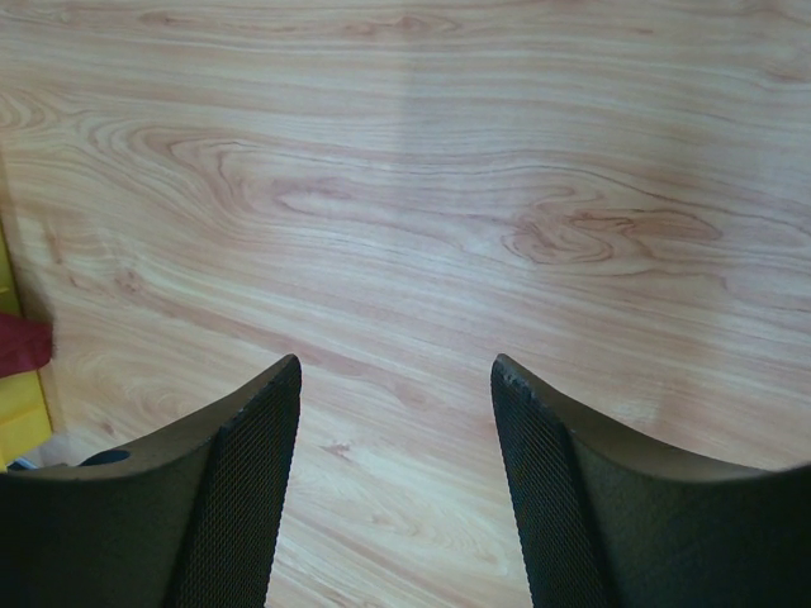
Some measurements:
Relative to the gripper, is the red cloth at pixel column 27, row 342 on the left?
Yep.
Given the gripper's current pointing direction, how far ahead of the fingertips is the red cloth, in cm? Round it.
16
